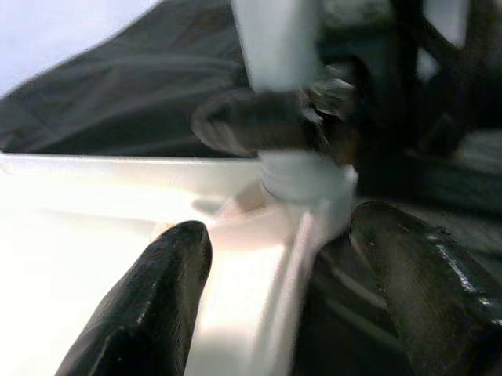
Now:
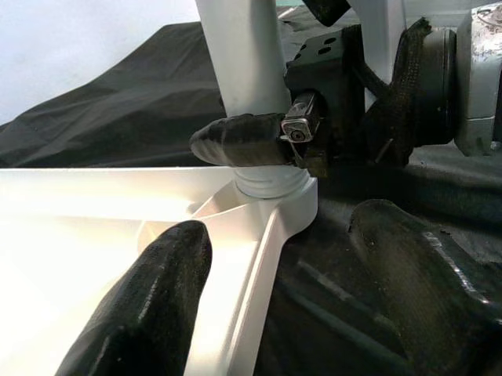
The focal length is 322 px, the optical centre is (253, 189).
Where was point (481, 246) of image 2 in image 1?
out of view
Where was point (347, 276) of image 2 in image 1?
hidden
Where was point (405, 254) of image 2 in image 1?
on the gripper
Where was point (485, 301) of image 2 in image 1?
on the gripper
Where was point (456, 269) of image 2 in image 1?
on the gripper
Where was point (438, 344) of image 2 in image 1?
on the gripper
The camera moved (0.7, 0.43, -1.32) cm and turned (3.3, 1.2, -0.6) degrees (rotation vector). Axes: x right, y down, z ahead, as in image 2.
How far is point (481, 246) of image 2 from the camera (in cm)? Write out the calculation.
Same point in image 1: out of view, so can't triangulate
Depth by eye ~ 19.1 cm
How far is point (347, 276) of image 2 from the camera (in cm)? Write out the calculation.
Same point in image 1: hidden, so can't triangulate
Depth by eye ~ 19.3 cm
